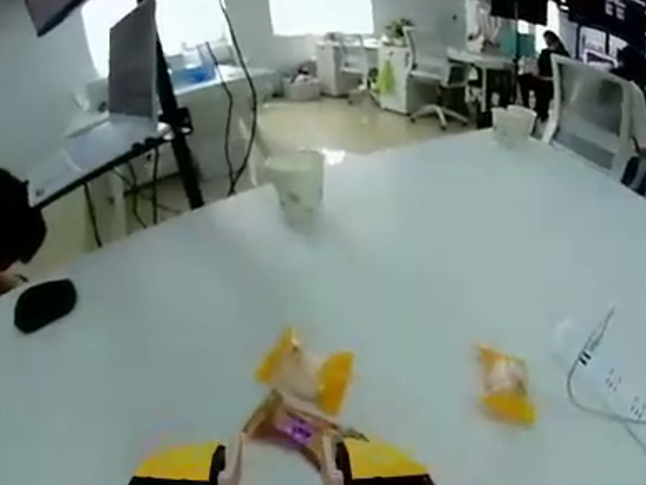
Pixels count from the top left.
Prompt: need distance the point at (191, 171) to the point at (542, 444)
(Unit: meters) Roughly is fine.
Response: 0.8

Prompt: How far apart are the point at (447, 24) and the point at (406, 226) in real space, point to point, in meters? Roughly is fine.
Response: 6.5

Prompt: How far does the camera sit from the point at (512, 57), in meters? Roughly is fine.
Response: 2.9

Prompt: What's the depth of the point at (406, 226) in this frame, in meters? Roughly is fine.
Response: 0.5

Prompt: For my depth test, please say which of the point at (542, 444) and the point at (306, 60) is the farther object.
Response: point at (306, 60)

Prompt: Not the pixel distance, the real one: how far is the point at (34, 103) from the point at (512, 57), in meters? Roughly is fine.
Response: 5.2

